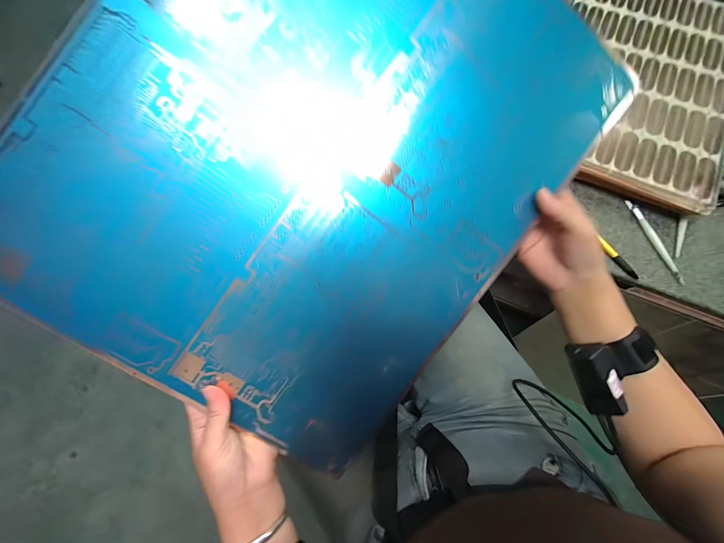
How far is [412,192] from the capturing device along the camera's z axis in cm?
28.6

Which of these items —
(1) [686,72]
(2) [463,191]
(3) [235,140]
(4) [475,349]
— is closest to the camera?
(3) [235,140]

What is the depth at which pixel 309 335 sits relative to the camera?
29.2cm

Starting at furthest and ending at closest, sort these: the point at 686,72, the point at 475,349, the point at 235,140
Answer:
the point at 686,72 → the point at 475,349 → the point at 235,140

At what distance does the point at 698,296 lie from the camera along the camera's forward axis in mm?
455

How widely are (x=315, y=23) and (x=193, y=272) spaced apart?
0.784 ft

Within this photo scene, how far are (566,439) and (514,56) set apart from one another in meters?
0.478

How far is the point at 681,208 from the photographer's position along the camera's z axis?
46.2cm

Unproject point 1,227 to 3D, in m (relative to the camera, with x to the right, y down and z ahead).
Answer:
(-0.287, -0.035, 0.242)

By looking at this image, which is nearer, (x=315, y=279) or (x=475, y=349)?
(x=315, y=279)

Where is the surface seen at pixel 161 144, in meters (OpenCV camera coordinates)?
(-0.170, -0.107, 0.258)

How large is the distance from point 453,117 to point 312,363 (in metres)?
0.268

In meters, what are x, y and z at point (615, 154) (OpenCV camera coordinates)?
(0.400, -0.184, 0.479)

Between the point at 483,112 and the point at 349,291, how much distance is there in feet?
0.686

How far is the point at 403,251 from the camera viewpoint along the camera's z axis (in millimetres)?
297

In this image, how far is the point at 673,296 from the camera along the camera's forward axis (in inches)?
18.05

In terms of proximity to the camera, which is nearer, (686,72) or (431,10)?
(431,10)

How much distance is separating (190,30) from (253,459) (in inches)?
14.91

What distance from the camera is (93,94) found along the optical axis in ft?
0.806

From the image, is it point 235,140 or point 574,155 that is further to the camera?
point 574,155

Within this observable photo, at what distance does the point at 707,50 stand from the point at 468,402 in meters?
0.721

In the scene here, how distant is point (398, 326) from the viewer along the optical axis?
1.006 feet

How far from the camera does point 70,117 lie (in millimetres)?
246
